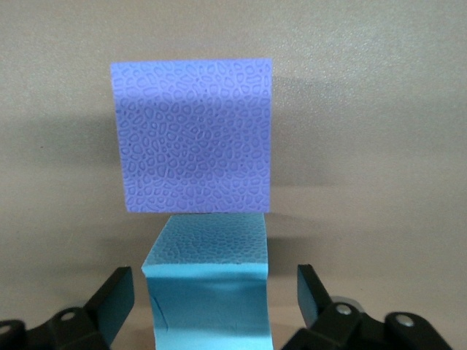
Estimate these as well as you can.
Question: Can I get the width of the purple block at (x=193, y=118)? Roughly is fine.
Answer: I'd estimate 0.06 meters.

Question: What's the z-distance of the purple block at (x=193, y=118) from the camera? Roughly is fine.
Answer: Depth: 0.11 meters.

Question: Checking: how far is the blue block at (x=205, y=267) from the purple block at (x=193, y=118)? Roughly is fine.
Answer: That's roughly 0.06 meters.

